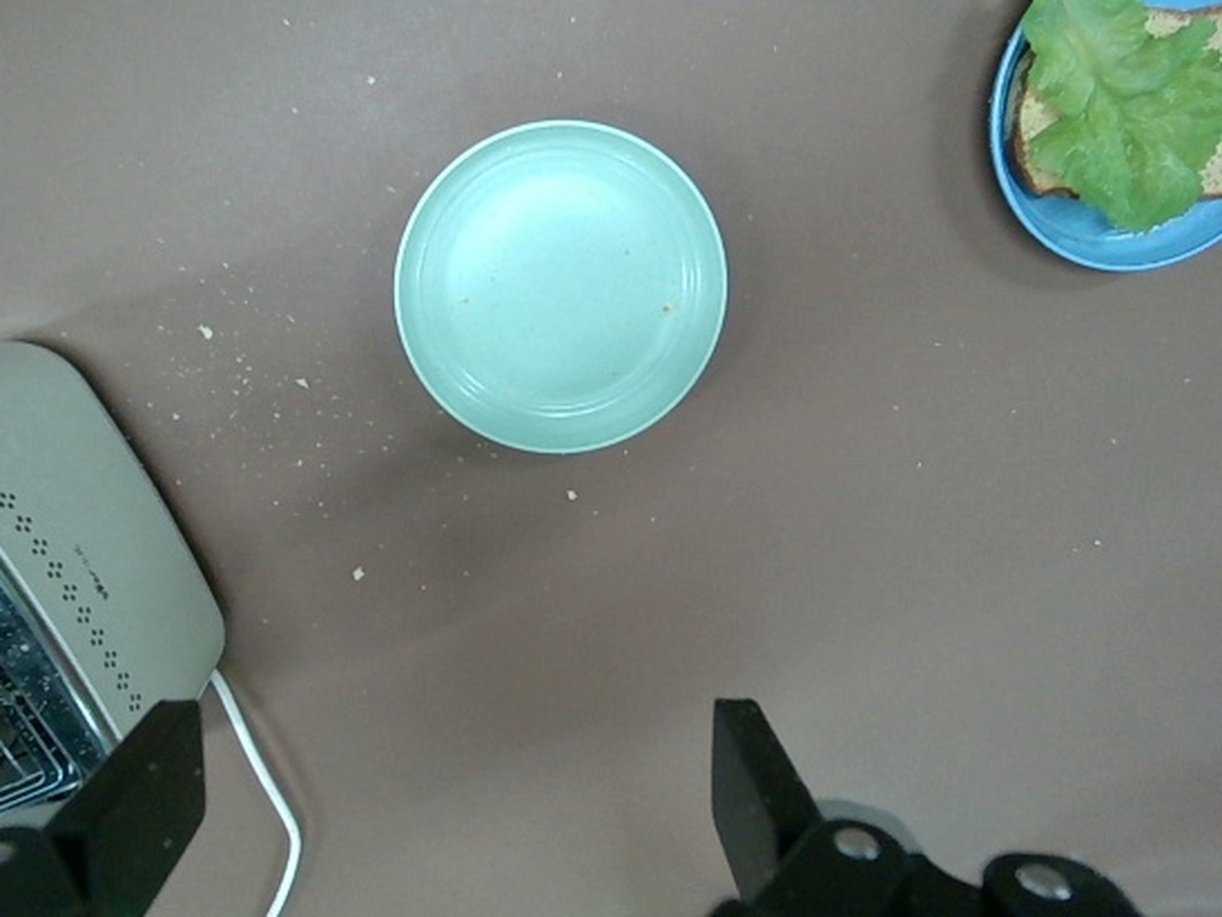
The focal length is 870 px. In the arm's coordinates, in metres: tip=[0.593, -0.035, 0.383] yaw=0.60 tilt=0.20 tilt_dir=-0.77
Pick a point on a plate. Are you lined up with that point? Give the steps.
Plate: at (560, 271)
Spot straight below the gripper: (472, 320)
Error right in the picture ≈ 0.054 m
Error up in the picture ≈ 0.028 m
Picture right, in the arm's axes = (cos(yaw), sin(yaw)) = (cos(0.60), sin(0.60)) = (0.825, 0.565)
Picture up, in the arm's axes = (-sin(yaw), cos(yaw)) = (-0.565, 0.825)
Move = error right × picture right + error up × picture up = 0.054 × (0.825, 0.565) + 0.028 × (-0.565, 0.825) = (0.029, 0.054) m
New position = tip + move = (0.593, -0.035) + (0.029, 0.054) = (0.622, 0.019) m
Distance to move = √(0.029² + 0.054²) = 0.061 m
Lined up (within 0.02 m)? 0.061 ≥ 0.02, so no
